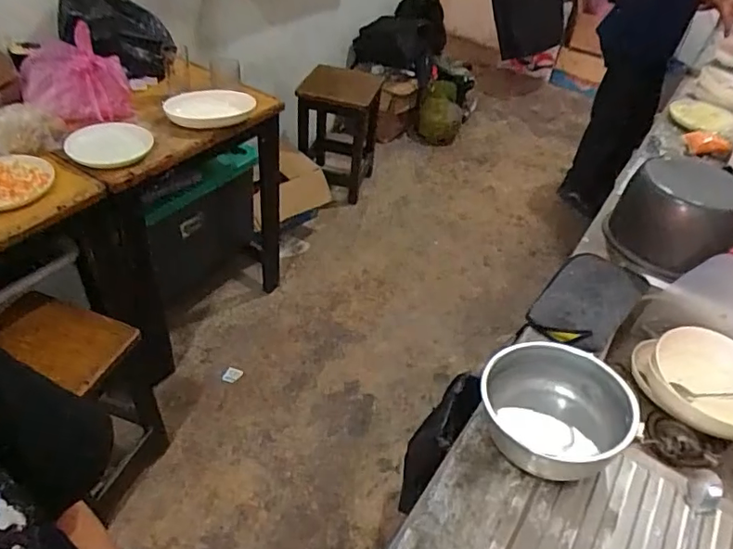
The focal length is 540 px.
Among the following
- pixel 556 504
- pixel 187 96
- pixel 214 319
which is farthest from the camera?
pixel 214 319

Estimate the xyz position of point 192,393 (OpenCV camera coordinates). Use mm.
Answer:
(-511, 351, 1592)

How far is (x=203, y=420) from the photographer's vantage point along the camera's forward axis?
1.544 m

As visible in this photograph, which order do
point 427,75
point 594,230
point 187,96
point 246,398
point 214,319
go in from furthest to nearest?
point 427,75
point 214,319
point 246,398
point 187,96
point 594,230

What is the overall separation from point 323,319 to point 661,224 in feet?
3.669

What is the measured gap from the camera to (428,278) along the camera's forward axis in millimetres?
1986

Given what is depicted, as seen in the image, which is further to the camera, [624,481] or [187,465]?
[187,465]

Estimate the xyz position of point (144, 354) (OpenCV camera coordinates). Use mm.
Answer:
(-615, 222, 1498)

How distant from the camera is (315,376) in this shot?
1.695 m

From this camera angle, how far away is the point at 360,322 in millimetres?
1849

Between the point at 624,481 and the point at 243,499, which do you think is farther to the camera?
the point at 243,499

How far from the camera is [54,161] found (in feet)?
3.693

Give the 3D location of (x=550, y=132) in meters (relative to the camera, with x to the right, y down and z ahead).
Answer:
(0.923, -0.714, 2.715)

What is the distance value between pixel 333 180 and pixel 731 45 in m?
1.508

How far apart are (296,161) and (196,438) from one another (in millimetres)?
1027

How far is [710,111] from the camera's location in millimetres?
1462

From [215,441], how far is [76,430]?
0.353 m

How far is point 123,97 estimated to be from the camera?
1280 mm

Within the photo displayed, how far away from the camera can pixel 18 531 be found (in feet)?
0.981

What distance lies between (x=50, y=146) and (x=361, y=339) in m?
1.047

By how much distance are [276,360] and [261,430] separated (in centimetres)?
22.8

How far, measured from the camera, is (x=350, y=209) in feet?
7.289

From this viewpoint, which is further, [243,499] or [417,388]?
[417,388]
